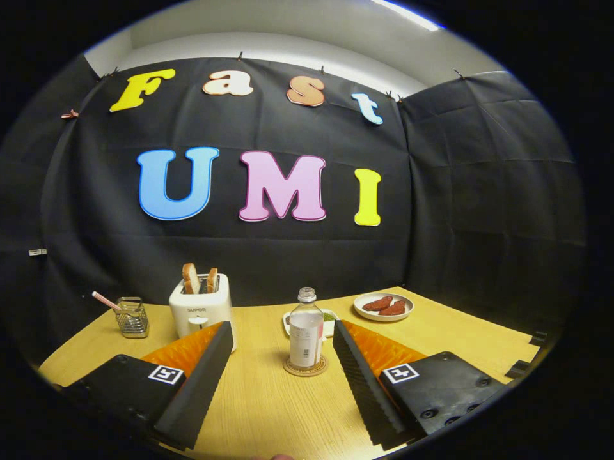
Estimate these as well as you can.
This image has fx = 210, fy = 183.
i need the depth for the bottle at pixel (306, 331)
(Unit: centimetres) No need to be exact. around 31 centimeters
How far is the coaster at pixel (306, 368) from me, looking through this camera? (Unit: centimetres) No need to be exact. around 32 centimeters
How far from the camera would you say point (362, 103) is? (Unit: centimetres) No need to be exact. around 95 centimeters
If I'm looking through this camera, how far away is point (410, 149)? (Unit: centimetres) No need to be exact. around 109 centimeters
What's the range from the camera to point (399, 270)? (Unit: centimetres) No need to be exact. around 104 centimeters
Checking: how far is point (442, 284) from my camera right now? (Unit: centimetres) No need to be exact. around 93 centimeters
